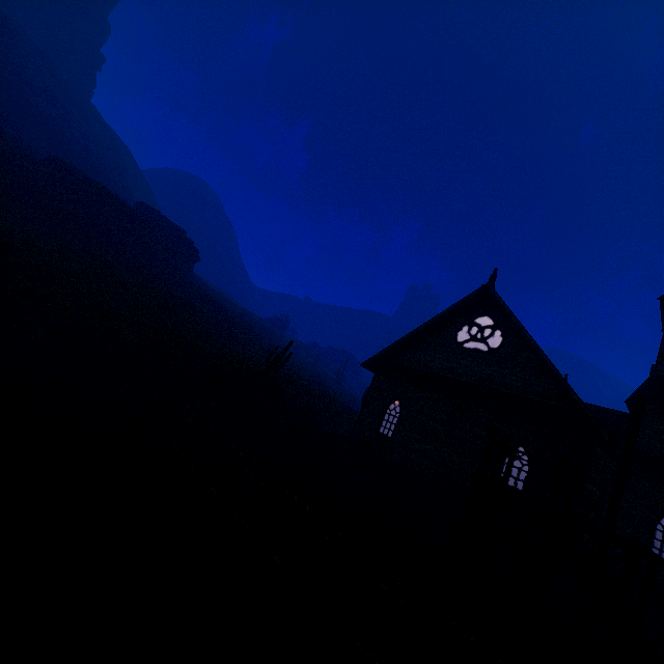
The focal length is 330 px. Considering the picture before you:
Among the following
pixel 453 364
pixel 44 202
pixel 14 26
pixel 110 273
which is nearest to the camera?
pixel 453 364

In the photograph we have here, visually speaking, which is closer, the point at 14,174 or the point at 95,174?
the point at 14,174

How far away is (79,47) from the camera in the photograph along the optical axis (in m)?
54.2

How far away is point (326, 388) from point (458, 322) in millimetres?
25691

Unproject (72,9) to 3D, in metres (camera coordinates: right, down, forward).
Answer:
(-41.56, -51.52, 53.09)

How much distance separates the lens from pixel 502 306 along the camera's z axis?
1448cm

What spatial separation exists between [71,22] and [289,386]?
7240cm

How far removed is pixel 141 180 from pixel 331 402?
64.9m

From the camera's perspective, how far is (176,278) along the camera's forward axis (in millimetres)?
36438

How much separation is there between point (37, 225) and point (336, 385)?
43.5m

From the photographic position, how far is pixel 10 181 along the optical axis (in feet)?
78.9

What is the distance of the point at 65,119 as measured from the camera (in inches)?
1841

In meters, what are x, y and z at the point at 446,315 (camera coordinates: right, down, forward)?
(5.68, -0.80, 16.44)

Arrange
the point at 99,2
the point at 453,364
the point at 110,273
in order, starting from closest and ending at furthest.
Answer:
the point at 453,364, the point at 110,273, the point at 99,2

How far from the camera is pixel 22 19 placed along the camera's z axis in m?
50.7

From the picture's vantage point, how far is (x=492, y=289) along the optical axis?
49.4ft

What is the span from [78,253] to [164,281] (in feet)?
39.0

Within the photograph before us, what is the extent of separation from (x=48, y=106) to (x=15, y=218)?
3642 centimetres

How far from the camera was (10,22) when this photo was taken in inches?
1690

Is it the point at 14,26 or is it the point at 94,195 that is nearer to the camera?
the point at 94,195

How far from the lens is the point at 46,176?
29.1m

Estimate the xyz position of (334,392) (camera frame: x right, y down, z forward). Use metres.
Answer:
(0.36, 8.44, 46.19)

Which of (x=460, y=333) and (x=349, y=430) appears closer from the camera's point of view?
(x=460, y=333)
